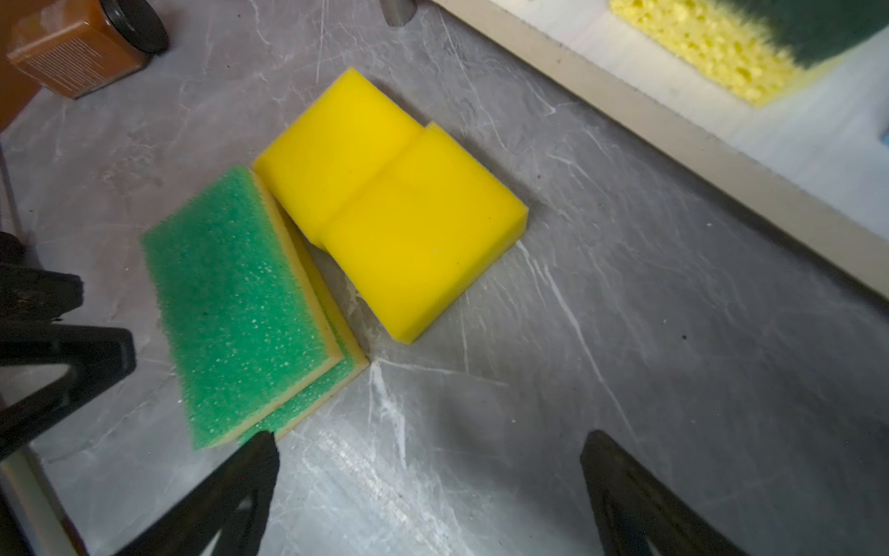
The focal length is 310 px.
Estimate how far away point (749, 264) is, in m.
0.15
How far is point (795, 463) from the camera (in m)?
0.13
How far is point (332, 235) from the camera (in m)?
0.16
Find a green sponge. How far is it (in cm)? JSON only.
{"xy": [251, 338], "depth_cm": 14.1}
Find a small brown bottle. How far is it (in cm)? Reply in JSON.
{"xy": [81, 43], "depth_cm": 24.7}
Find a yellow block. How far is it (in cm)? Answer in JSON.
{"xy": [433, 221], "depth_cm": 15.1}
